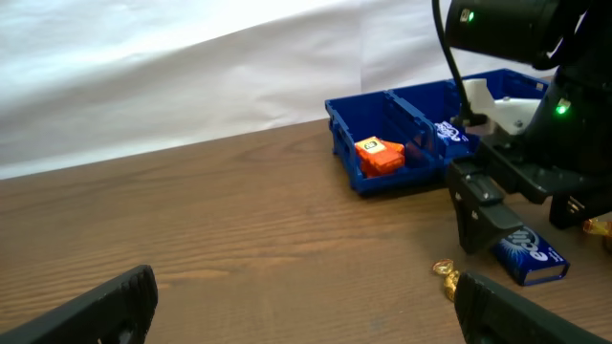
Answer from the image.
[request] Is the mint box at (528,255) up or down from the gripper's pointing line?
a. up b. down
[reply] b. down
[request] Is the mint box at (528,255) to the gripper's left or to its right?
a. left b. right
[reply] b. right
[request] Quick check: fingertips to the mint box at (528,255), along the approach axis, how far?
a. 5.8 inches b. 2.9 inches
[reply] a. 5.8 inches
